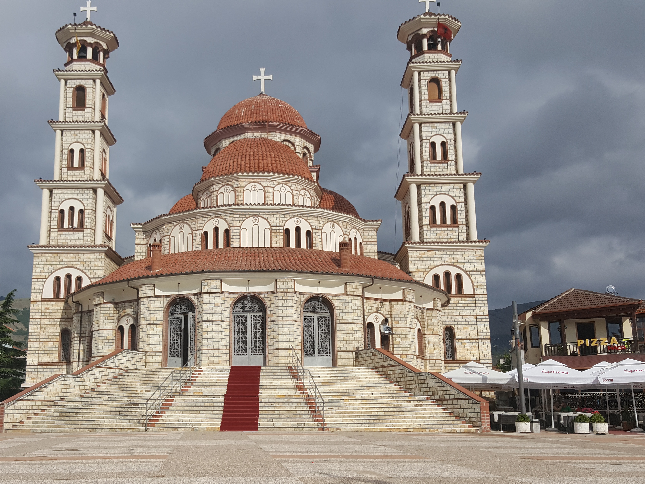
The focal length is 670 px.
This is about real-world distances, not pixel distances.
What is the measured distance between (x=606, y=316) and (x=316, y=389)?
1206 inches

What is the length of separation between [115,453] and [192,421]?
31.0 feet

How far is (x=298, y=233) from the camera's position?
115 ft

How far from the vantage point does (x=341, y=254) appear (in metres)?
31.3

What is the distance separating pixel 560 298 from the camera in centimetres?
4955

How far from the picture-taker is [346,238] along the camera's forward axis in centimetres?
3730

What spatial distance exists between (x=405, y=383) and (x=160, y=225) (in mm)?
17691

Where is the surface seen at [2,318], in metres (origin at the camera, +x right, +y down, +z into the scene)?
(-21.99, 5.29, 44.46)

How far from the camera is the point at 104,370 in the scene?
87.0 ft

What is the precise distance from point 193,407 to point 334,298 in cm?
987

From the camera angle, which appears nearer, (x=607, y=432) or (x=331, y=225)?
(x=607, y=432)

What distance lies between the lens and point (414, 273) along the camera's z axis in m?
39.7

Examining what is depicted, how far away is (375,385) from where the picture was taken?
26.0 metres

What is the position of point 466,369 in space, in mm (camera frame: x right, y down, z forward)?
(5397, 4807, 26146)

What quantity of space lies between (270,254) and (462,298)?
13649 mm

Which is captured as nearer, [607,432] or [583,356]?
[607,432]

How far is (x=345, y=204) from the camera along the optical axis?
43.1 metres

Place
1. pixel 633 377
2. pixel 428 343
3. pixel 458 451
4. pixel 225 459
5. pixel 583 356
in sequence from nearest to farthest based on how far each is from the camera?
pixel 225 459
pixel 458 451
pixel 633 377
pixel 428 343
pixel 583 356

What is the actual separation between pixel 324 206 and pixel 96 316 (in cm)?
1563

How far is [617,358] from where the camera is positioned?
4248 cm

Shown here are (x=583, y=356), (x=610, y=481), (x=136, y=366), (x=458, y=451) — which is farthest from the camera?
(x=583, y=356)

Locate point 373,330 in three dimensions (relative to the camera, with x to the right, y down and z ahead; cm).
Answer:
(232, 408, 3157)

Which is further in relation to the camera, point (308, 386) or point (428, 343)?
point (428, 343)
